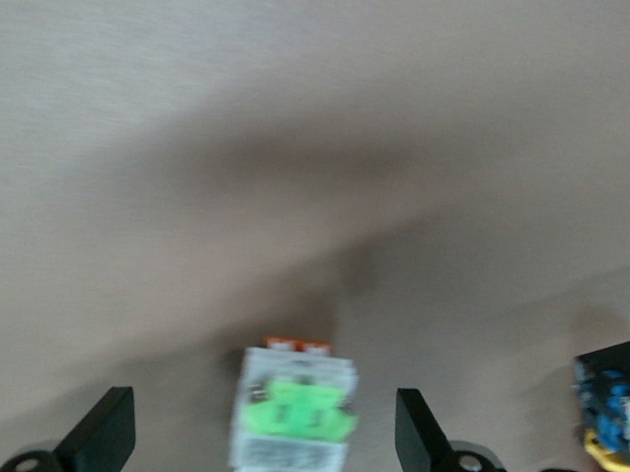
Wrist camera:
Suppose the black-bodied button near (x=622, y=403) was the goal and the gripper had been traveling to the right as the camera sees it. Has it stopped short or overshot?
(A) stopped short (B) overshot
Answer: A
From the camera's view, is the claim 'the black-bodied button near (x=622, y=403) is not left of the silvery-white green-faced button near (x=293, y=415)' mistaken?
(A) no (B) yes
Answer: A
